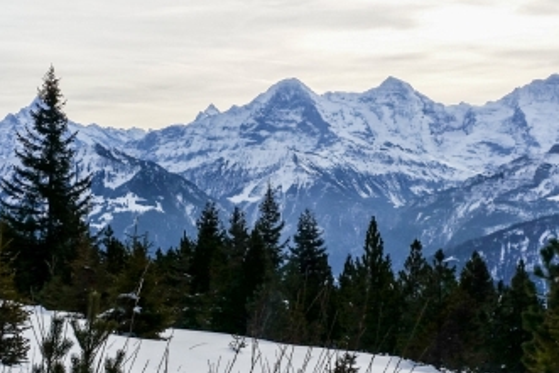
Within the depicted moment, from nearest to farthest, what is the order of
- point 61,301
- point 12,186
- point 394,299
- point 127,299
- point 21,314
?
point 21,314, point 127,299, point 61,301, point 12,186, point 394,299

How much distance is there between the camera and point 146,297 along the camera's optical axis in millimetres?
13795

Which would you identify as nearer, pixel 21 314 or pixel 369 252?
pixel 21 314

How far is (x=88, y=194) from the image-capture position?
86.7 ft

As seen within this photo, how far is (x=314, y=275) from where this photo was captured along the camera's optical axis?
3989 cm

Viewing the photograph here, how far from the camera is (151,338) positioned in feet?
46.0

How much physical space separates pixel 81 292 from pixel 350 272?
97.0ft

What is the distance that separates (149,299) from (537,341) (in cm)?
773

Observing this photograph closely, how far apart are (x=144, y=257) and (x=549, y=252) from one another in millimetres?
7658

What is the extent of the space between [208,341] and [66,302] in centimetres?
350

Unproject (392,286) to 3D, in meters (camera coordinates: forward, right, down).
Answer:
(36.14, 6.07, 5.39)

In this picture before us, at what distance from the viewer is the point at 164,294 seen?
594 inches

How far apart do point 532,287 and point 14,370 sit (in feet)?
30.9

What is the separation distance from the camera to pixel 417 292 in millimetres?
34441

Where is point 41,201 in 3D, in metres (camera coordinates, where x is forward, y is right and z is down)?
(25.90, -9.27, 0.60)

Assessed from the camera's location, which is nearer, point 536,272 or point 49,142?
point 536,272

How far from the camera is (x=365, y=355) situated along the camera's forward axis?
18197 mm

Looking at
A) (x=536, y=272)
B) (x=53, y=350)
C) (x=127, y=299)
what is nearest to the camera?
(x=53, y=350)

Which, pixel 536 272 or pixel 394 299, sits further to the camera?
pixel 394 299

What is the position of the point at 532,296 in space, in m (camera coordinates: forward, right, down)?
(9.38, 3.51, 1.53)

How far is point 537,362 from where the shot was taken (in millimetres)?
9337

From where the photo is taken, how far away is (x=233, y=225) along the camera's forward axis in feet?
158

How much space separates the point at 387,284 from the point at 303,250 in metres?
11.2
